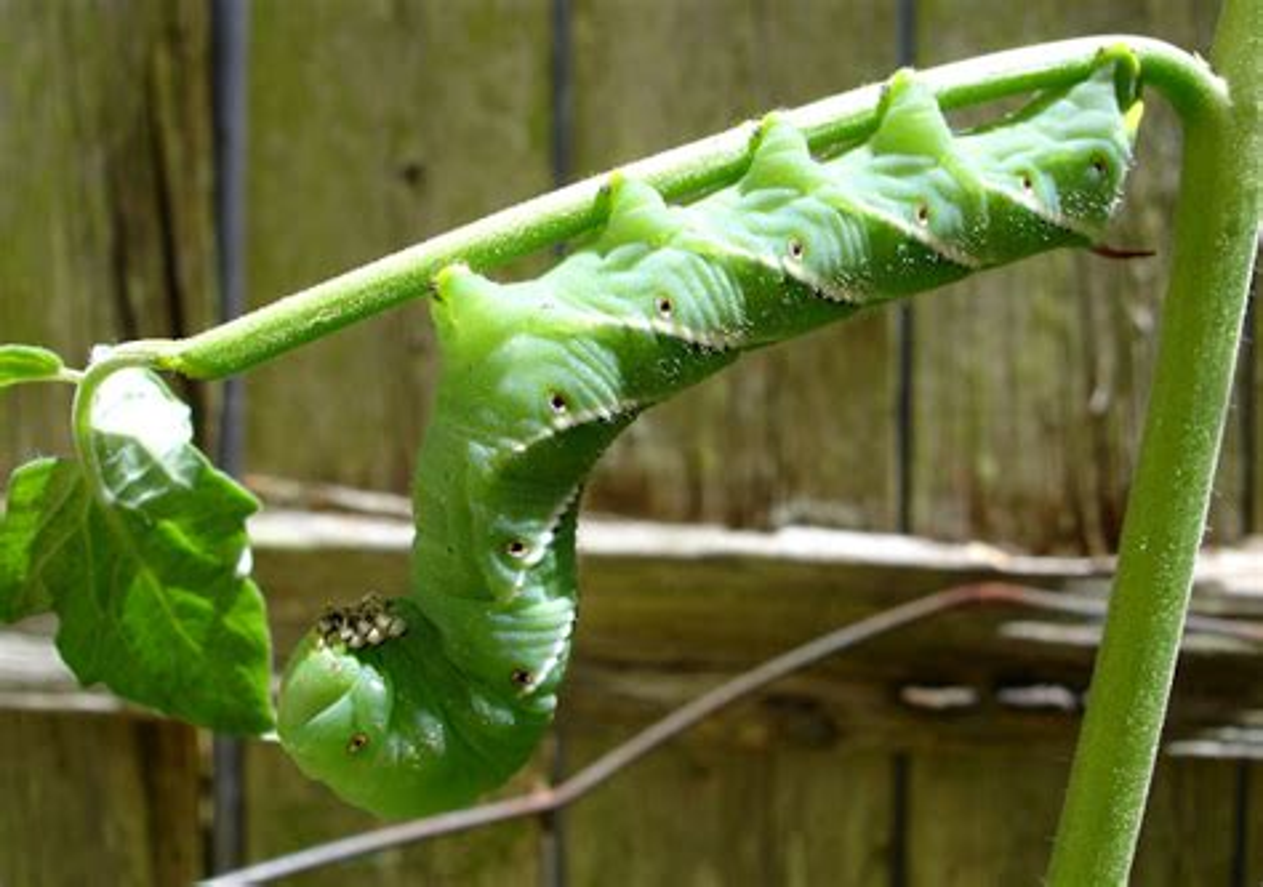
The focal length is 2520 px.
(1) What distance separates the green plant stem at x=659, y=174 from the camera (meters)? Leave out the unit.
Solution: 0.145
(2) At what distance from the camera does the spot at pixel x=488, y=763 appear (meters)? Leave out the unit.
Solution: 0.177
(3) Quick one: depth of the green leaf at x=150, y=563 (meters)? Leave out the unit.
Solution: 0.164
